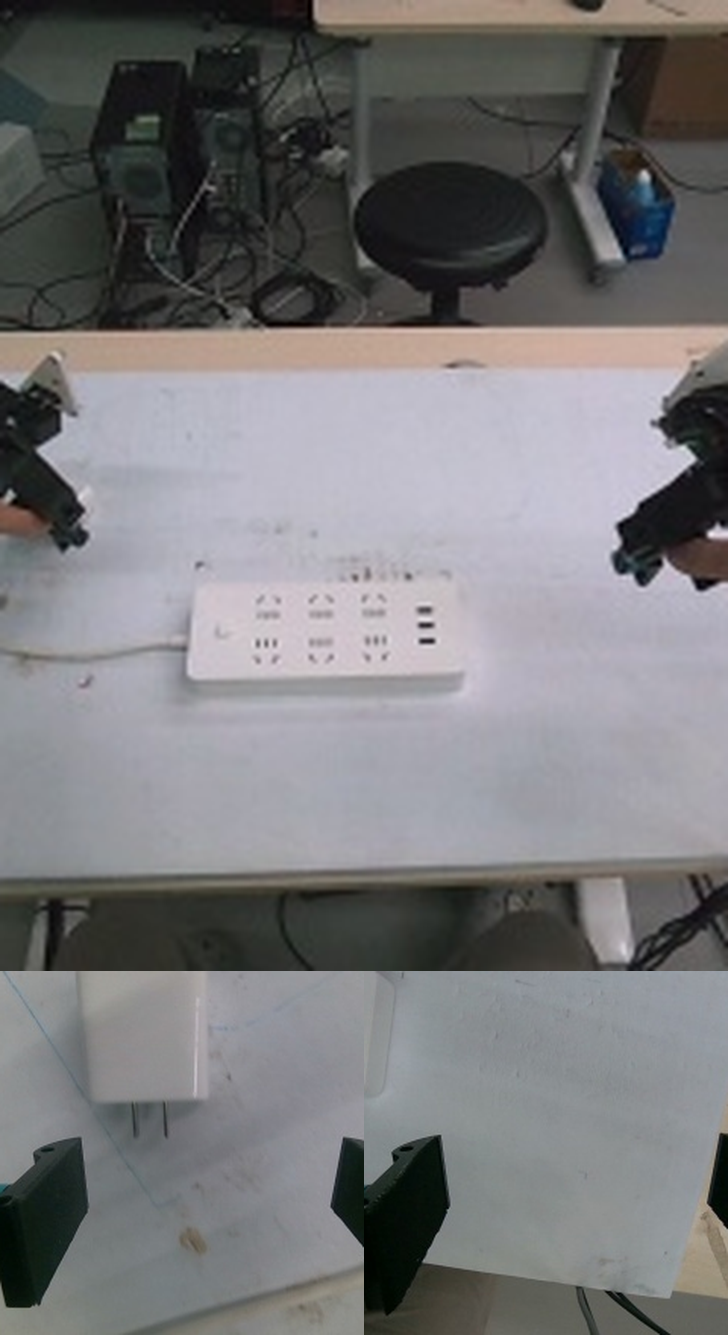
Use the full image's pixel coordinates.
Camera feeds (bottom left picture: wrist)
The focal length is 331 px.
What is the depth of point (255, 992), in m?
0.14
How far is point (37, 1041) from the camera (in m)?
0.15
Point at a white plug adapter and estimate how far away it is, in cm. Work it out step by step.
Location: (143, 1035)
Endpoints: (87, 1054), (207, 1051)
Apparent span = √((207 − 87)² + (1054 − 1051)²) = 120 px
Real span ≈ 4.2 cm
Distance = focal length × real span / apparent span = 331 × 4.2 / 120 = 11.6 cm
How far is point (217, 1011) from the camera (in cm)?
13.9
